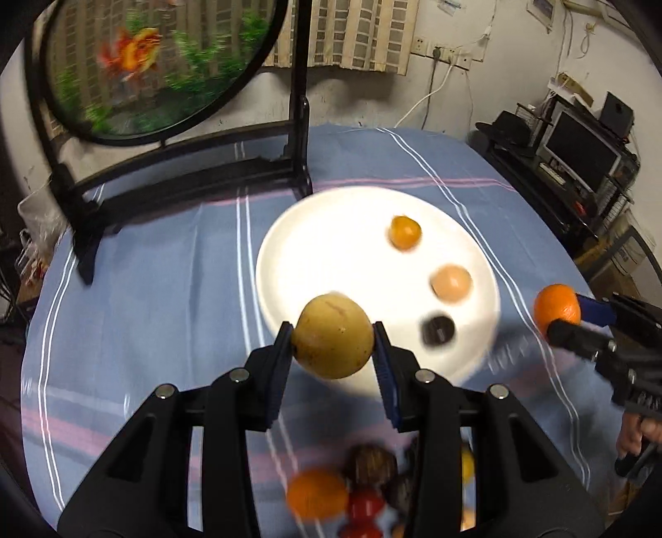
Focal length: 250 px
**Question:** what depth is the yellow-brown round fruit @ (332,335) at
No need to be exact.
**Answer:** 4 in.

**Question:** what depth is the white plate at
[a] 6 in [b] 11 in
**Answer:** b

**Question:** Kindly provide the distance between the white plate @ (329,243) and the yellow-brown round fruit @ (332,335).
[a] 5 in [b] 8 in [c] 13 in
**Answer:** b

